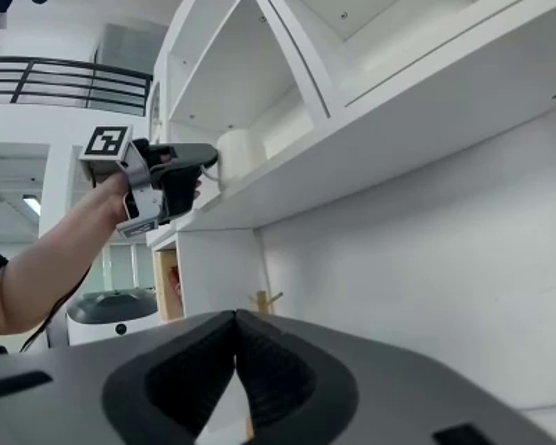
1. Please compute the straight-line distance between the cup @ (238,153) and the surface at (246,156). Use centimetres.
1.3 cm.
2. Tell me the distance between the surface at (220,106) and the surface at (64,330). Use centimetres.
143.8 cm.
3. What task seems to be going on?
Handling a cup on a shelf with a gripper.
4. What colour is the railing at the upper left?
The railing is black.
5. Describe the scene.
A person's arm reaches in from the left with a hand-held gripper device, next to a white cup on a white shelf. Below the shelf is a plain white wall or panel, and a black railing is visible in the background. The dark jaws of another gripper fill the bottom of the view.
